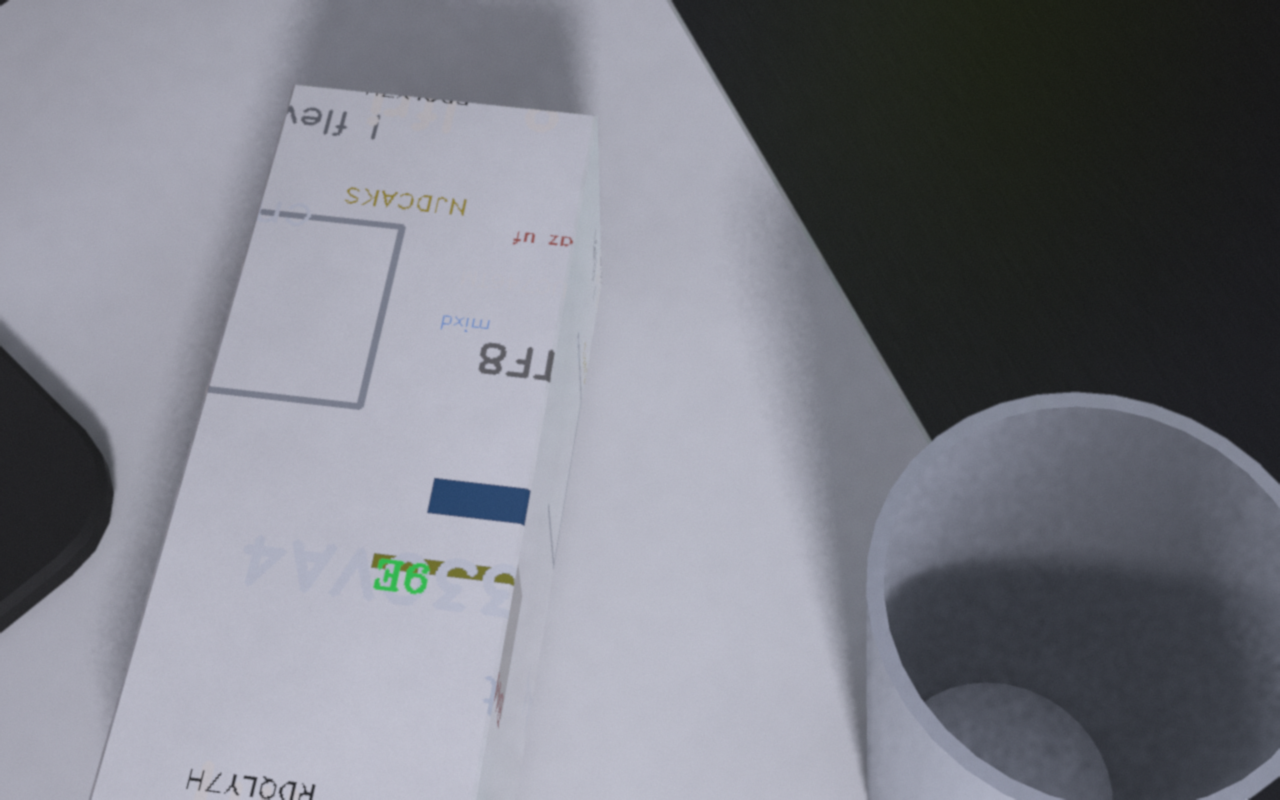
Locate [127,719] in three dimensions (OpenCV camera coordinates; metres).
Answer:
(-0.097, 0.060, 0.347)

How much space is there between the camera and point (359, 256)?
0.400m

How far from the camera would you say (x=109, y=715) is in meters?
0.421

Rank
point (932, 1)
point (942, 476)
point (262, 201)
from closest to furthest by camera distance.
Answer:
1. point (942, 476)
2. point (262, 201)
3. point (932, 1)

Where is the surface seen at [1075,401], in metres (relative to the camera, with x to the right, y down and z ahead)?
(0.080, 0.000, 0.337)

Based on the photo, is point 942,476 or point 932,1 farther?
point 932,1

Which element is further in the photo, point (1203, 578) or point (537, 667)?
point (537, 667)

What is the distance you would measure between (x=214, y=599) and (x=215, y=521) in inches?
0.67

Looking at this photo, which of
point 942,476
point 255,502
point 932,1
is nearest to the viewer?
point 942,476

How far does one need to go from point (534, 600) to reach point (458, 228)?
8.3cm

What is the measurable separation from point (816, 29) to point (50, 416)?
987 millimetres

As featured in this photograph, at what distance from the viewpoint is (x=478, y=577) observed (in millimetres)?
362

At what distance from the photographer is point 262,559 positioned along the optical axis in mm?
364

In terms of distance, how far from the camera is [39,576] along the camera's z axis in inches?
16.87

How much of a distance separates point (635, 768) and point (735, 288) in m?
0.132

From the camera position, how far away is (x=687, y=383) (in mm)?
466

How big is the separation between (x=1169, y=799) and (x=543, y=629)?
14.5 cm

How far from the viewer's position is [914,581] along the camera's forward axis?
0.363 meters

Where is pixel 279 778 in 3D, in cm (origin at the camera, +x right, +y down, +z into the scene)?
(-6.7, 7.0, 34.1)

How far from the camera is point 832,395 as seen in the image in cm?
46.4

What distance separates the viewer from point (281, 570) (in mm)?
363

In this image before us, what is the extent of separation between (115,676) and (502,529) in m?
0.117
